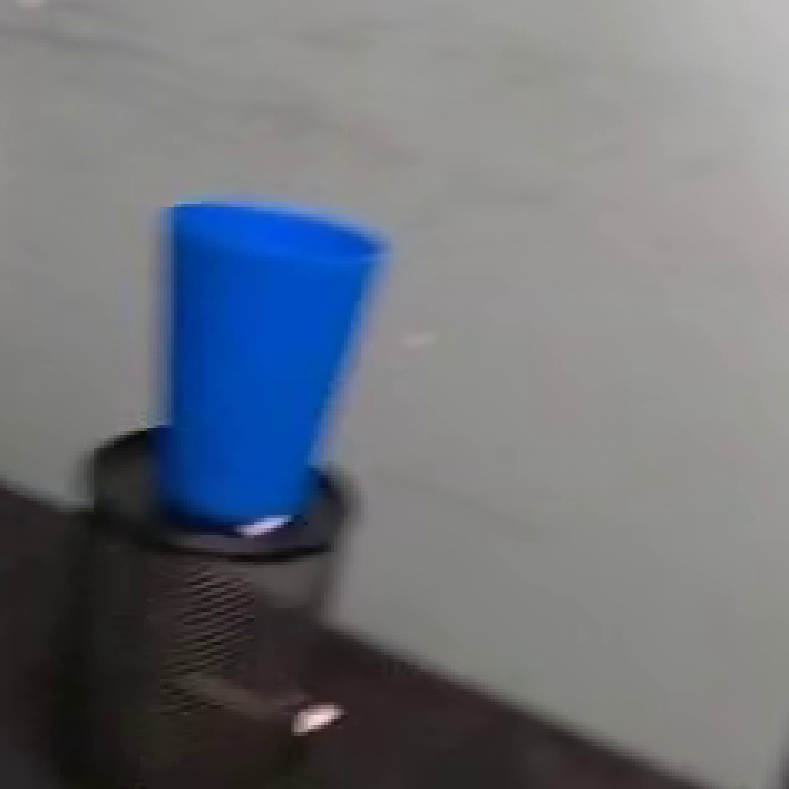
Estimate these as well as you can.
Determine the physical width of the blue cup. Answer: Approximately 4.9 cm
